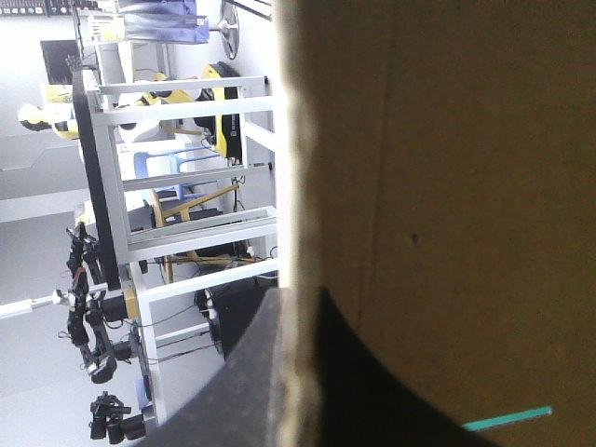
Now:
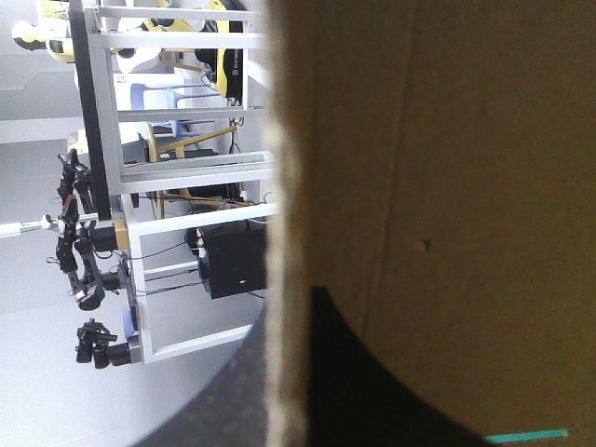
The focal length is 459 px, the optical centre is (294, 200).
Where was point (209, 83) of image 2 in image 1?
[209, 145]
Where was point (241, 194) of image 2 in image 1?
[248, 250]
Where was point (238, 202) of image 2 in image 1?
[246, 259]
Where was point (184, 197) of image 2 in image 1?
[192, 259]
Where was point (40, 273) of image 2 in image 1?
[50, 349]
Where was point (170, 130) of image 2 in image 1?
[175, 194]
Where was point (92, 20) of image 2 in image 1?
[95, 100]
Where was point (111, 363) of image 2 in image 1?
[126, 437]
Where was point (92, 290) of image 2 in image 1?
[104, 361]
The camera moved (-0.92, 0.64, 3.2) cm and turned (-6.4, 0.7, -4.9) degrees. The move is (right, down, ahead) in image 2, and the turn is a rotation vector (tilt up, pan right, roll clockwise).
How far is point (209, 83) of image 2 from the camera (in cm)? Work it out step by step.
In image 1: (209, 145)
Lens distortion: small
Without the rotation = (209, 145) rotated by (6.4, -0.7, 4.9) degrees = (209, 84)
Disparity in y = 84 − 83 = 1 px, too small to triangulate
Depth by eye ≈ 362.8 cm
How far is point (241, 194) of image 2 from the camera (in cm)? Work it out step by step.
In image 1: (248, 250)
Lens distortion: small
Without the rotation = (248, 250) rotated by (6.4, -0.7, 4.9) degrees = (241, 194)
Disparity in x = 241 − 241 = 0 px, too small to triangulate
Depth by eye ≈ 358.5 cm
